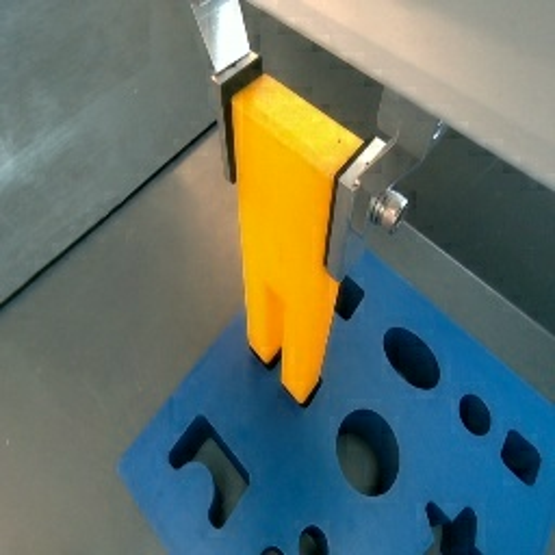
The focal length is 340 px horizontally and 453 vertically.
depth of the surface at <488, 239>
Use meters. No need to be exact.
0.33m.

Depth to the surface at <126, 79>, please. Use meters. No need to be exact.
0.38m.

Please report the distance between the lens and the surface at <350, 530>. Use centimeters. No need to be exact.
21cm.

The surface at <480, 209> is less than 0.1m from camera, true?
No.

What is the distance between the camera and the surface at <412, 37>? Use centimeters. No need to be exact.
7cm.

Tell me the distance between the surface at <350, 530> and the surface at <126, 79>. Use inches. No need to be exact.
16in.

